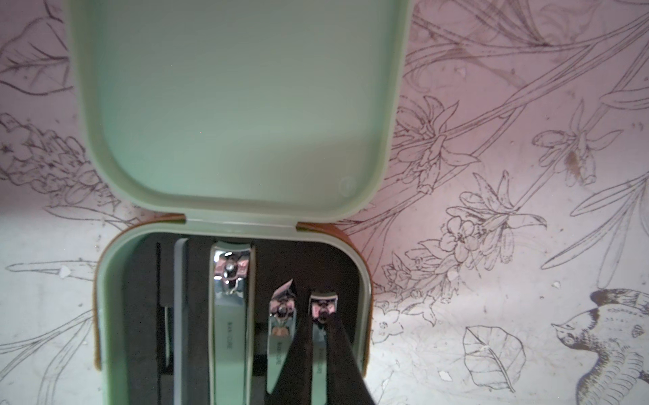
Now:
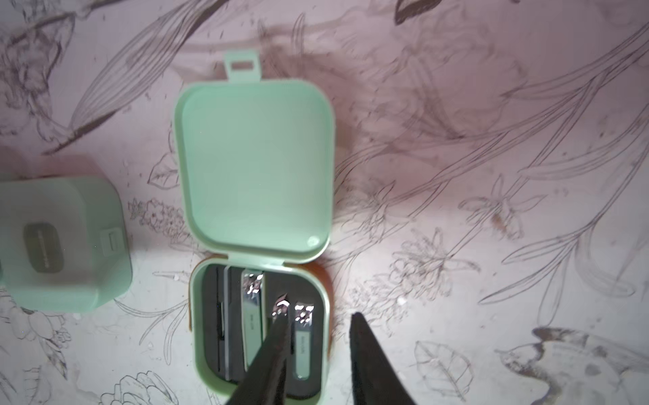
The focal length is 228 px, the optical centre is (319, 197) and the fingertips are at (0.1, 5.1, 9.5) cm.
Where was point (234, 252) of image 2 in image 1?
[197, 211]
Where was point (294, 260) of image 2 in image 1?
[316, 217]
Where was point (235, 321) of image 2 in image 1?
[195, 338]
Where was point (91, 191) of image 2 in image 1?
out of view
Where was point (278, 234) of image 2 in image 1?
[286, 176]
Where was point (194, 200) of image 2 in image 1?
[109, 116]
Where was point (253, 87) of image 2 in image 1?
out of view
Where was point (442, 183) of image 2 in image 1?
[516, 108]
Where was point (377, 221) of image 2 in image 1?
[430, 161]
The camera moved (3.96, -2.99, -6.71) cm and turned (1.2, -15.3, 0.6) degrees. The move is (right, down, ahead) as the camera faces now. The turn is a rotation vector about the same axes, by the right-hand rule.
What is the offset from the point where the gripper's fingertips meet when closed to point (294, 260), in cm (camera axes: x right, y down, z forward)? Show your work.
Same point in image 1: (316, 217)
Lens distortion: small
With the camera's turn undone = (316, 217) rotated by (-1.2, 15.3, -0.6) degrees = (378, 222)
Parallax in x = 378 - 294 = 84 px
Pixels from centre = 378 - 319 = 59 px
Depth = (focal length × move right - pixels from centre × move ahead) / parallax = (228 × 3.96 - 59 × (-6.71)) / 84 = (902.88 - (-395.89)) / 84 = 1298.77 / 84 = 15.5 cm
Right of the camera ≈ -1.7 cm
Down from the camera ≈ 4.0 cm
Offset = (right, down, depth) - fingertips = (-1.7, 4.0, 15.5) - (0.1, 5.1, 9.5) = (-1.8, -1.1, 6.0) cm
Between the fingers? no
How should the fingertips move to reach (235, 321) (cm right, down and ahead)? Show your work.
Same point in image 1: (195, 338)
Lens distortion: small
With the camera's turn undone = (195, 338) rotated by (-1.2, 15.3, -0.6) degrees = (266, 331)
Parallax in x = 266 - 235 = 31 px
Pixels from centre = 266 - 319 = -53 px
Depth = (focal length × move right - pixels from centre × move ahead) / parallax = (228 × 3.96 - (-53) × (-6.71)) / 31 = (902.88 - 355.63) / 31 = 547.25 / 31 = 17.7 cm
Right of the camera ≈ -6.5 cm
Down from the camera ≈ 9.1 cm
Offset = (right, down, depth) - fingertips = (-6.5, 9.1, 17.7) - (0.1, 5.1, 9.5) = (-6.6, 4.0, 8.2) cm
Between the fingers? no
